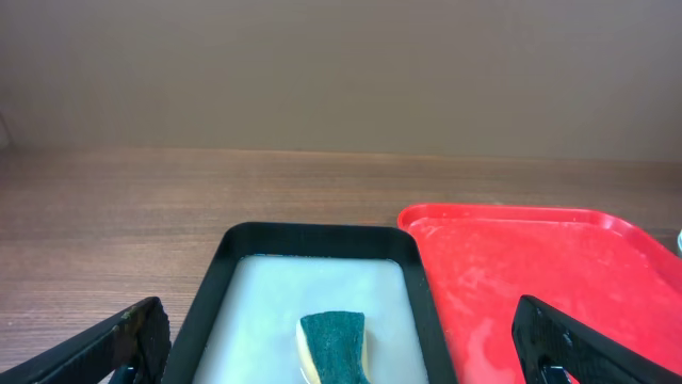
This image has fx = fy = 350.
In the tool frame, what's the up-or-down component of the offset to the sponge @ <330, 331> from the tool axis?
12.9cm down in the wrist view.
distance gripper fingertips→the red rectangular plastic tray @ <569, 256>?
Something like 39.0cm.
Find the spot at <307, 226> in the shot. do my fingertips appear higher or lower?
In the shot, the fingertips appear lower than the spot at <307, 226>.
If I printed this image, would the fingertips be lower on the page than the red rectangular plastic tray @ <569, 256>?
Yes.
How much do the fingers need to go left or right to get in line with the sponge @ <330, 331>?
Maybe 0.7cm left.
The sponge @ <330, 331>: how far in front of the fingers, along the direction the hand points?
Estimated 11.1cm.
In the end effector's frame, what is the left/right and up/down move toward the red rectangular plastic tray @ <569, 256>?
Move the gripper 25.7cm right and 16.2cm down.
